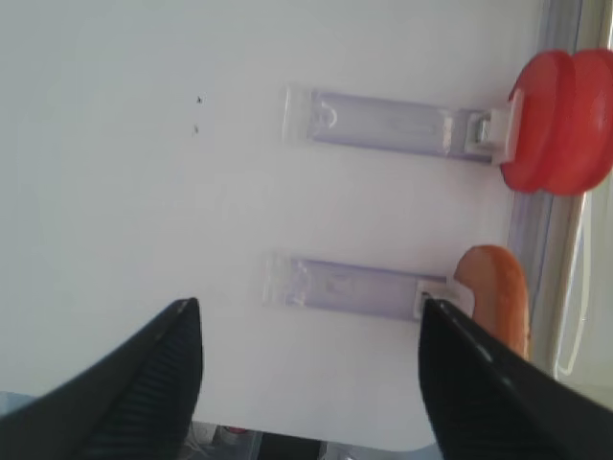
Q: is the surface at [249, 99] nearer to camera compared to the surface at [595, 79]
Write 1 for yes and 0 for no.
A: 0
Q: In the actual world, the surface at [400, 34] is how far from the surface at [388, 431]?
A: 28.0 cm
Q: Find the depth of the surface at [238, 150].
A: 33.1 cm
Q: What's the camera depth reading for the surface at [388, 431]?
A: 33.8 cm
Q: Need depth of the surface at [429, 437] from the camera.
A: 33.9 cm
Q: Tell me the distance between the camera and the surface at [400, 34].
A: 32.6 cm
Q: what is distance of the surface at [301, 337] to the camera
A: 33.6 cm
